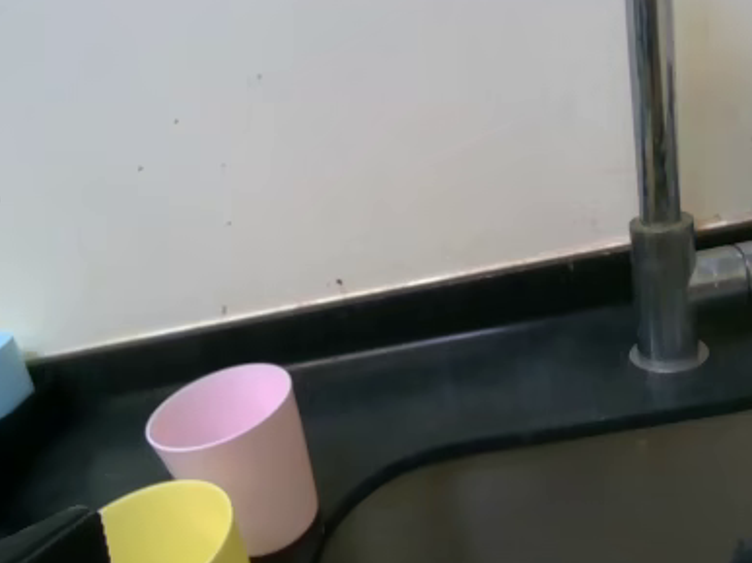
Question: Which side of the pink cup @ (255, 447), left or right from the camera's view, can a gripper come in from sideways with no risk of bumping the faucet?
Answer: left

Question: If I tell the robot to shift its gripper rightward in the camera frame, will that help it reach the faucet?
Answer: yes

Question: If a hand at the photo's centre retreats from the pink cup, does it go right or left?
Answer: right

